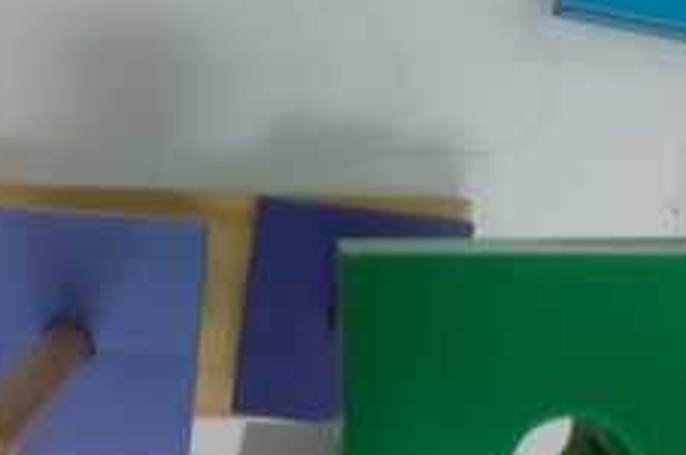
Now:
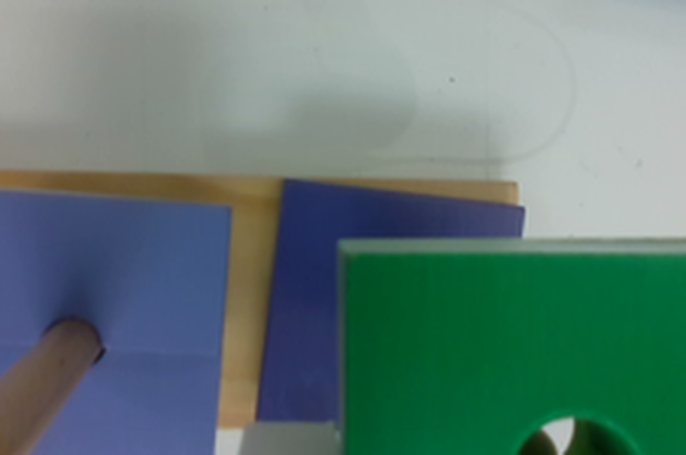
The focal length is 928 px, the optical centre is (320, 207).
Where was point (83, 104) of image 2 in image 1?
[81, 125]
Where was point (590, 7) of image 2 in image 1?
[541, 42]
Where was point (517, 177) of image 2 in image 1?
[471, 196]
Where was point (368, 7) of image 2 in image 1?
[340, 40]
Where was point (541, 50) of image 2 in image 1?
[497, 80]
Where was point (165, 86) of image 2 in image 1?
[155, 109]
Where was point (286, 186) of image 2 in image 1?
[261, 203]
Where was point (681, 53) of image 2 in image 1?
[624, 84]
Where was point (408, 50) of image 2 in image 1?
[376, 78]
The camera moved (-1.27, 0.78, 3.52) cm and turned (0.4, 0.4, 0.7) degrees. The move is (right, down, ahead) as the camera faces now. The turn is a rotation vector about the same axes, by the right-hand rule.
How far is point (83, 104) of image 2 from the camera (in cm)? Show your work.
Same point in image 1: (81, 125)
Lens distortion: small
With the camera's turn undone = (81, 125) rotated by (-0.4, -0.4, -0.7) degrees = (73, 134)
Disparity in y = 134 − 104 = 30 px
Pixels from centre = 134 − 207 = -73 px
Depth = (focal length × move down − pixels from centre × move ahead) ÷ disparity = (928 × 0.78 − (-73) × 3.52) ÷ 30 = (723.84 − (-256.96)) ÷ 30 = 980.8 ÷ 30 = 32.7 cm
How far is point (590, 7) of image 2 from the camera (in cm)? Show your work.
Same point in image 1: (541, 42)
Lens distortion: small
With the camera's turn undone = (541, 42) rotated by (-0.4, -0.4, -0.7) degrees = (532, 46)
Disparity in x = 532 − 590 = -58 px
Pixels from centre = 532 − 320 = 212 px
Depth = (focal length × move right − pixels from centre × move ahead) ÷ disparity = (928 × (-1.27) − 212 × 3.52) ÷ (-58) = (-1178.56 − 746.24) ÷ (-58) = -1924.8 ÷ (-58) = 33.2 cm
